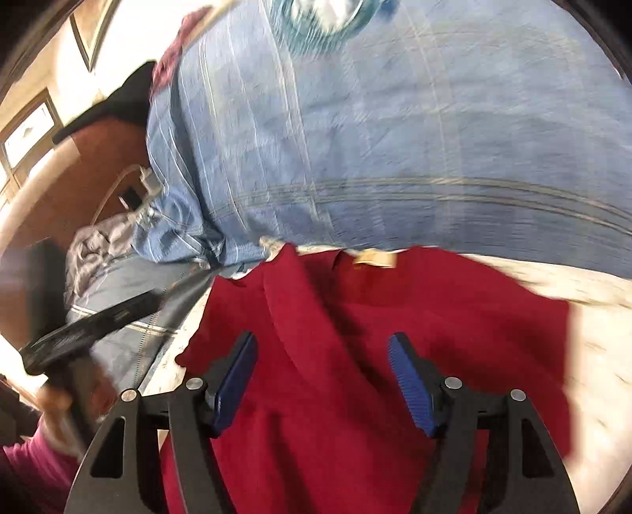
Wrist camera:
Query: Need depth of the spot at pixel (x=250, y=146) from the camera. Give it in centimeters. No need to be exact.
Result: 32
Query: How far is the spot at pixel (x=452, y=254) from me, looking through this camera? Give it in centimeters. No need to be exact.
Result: 21
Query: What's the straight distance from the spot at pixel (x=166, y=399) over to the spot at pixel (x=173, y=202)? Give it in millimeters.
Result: 503
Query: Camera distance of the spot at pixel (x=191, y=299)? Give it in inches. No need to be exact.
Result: 16
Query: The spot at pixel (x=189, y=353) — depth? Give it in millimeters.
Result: 234
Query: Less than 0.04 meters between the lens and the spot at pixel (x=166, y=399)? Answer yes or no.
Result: no
